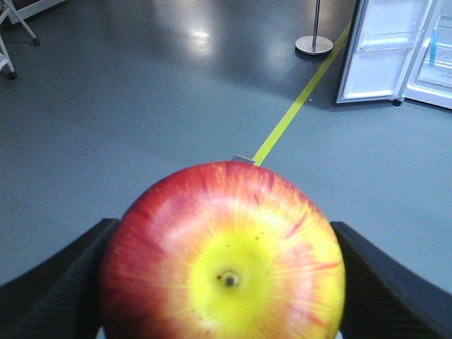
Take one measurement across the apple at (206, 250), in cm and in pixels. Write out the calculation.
Real size ≈ 6.7 cm
Edge pixels: (106, 250), (340, 250)
Apparent size = 340 - 106 = 234 px
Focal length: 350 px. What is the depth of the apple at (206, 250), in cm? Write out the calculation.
Depth = focal length × real size / apparent size = 350 × 6.7 / 234 = 10.0 cm
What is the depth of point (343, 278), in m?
0.10
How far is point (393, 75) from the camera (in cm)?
190.5
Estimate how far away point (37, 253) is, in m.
1.43
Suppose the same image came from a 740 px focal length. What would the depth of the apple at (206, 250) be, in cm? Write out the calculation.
Depth = focal length × real size / apparent size = 740 × 6.7 / 234 = 21.2 cm
